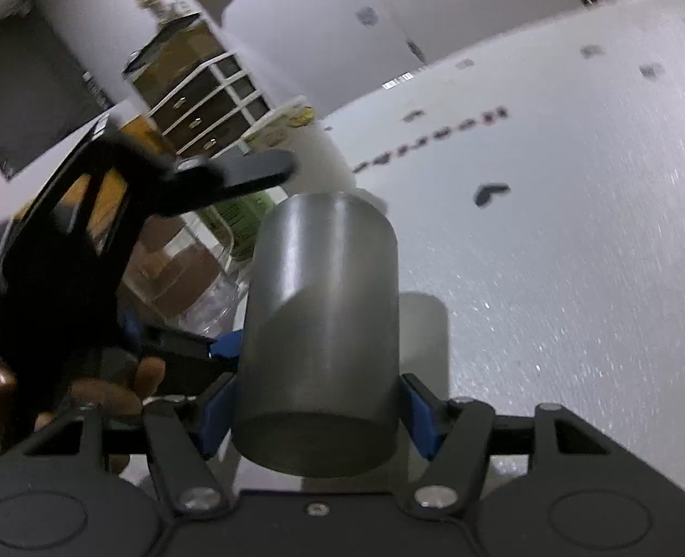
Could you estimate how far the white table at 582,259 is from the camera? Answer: about 164mm
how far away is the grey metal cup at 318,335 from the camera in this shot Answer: about 111mm
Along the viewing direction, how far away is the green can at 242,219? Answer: about 372mm
